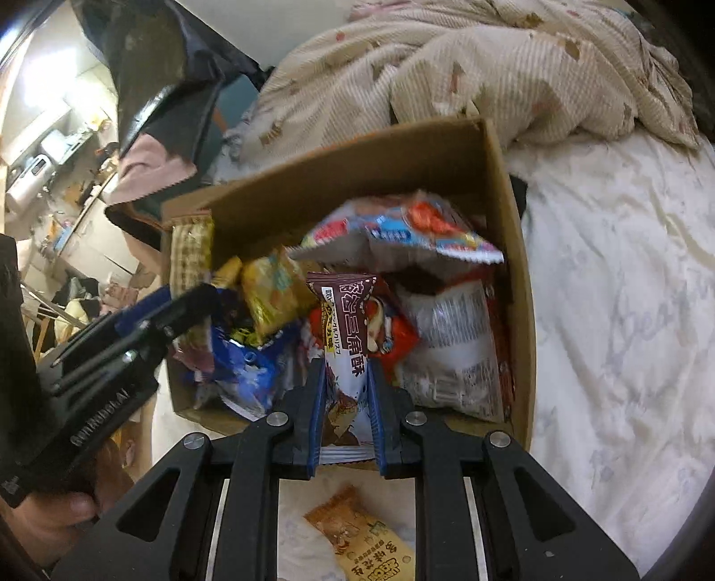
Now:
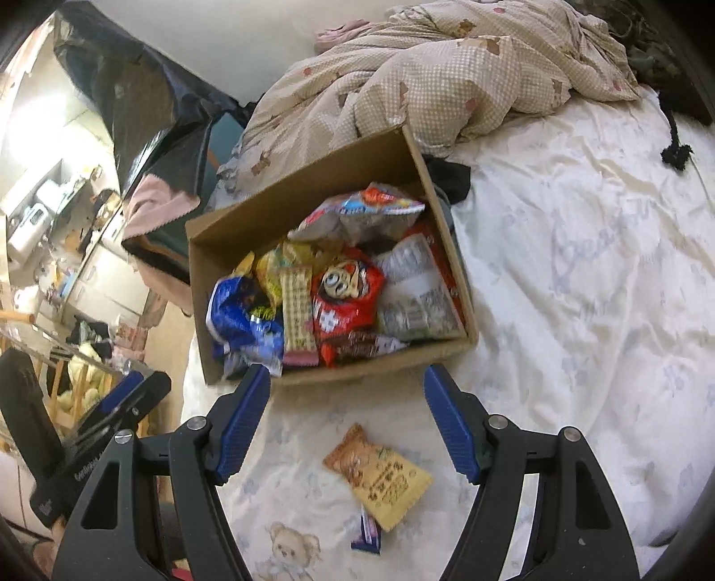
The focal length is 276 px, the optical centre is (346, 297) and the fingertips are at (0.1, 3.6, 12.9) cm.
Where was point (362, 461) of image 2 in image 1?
[350, 532]
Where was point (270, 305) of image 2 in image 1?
[255, 330]
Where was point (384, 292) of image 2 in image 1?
[414, 354]
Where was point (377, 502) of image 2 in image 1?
[362, 577]
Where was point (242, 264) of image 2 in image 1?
[224, 270]
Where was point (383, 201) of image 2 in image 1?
[439, 230]
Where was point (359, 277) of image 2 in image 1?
[382, 326]
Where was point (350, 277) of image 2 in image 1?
[368, 321]
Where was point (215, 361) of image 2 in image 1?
[185, 389]
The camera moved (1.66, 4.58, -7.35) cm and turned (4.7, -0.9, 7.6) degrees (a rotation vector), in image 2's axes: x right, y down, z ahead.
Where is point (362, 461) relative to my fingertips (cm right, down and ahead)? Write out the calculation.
Match in image 1: (350, 532)
Lens distortion: too large to triangulate
Depth ≈ 21.4 cm
Right of the camera ≈ 1.4 cm
Down from the camera ≈ 14.6 cm
Offset = (right, down, depth) − fingertips = (1.4, 14.6, 21.4) − (0.1, 3.6, 12.9) = (1.3, 11.0, 8.5) cm
Would closing now pinch that exact spot? no
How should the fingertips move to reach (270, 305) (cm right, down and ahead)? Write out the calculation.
Match in image 1: (255, 330)
Lens distortion: small
Without the rotation = (255, 330) rotated by (-4.7, 0.9, -7.6) degrees = (265, 365)
Shift in y = 365 − 305 = 60 px
Pixels from centre = 365 − 297 = 68 px
Depth = (focal length × move down − pixels from centre × move ahead) / shift = (276 × 4.58 − 68 × (-7.35)) / 60 = (1264.08 − (-499.8)) / 60 = 1763.88 / 60 = 29.4 cm
Right of the camera ≈ -8.3 cm
Down from the camera ≈ 0.9 cm
Offset = (right, down, depth) − fingertips = (-8.3, 0.9, 29.4) − (0.1, 3.6, 12.9) = (-8.4, -2.7, 16.5) cm
Would closing now pinch that exact spot? no
